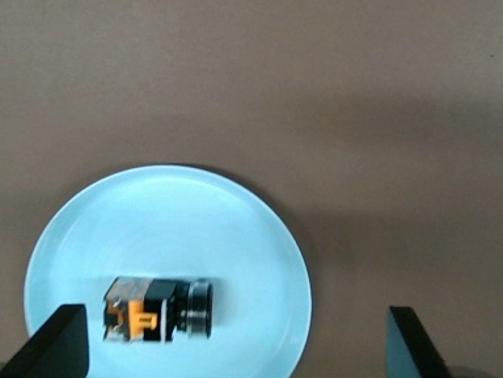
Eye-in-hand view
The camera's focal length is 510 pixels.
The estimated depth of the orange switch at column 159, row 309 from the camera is 31.0 centimetres.
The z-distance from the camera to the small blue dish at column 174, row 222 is 33.7 centimetres.
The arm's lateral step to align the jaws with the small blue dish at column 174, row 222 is 5.2 centimetres left.
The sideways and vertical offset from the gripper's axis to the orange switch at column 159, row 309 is 5.7 centimetres left and 5.3 centimetres down.
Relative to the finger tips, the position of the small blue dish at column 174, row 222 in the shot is higher.
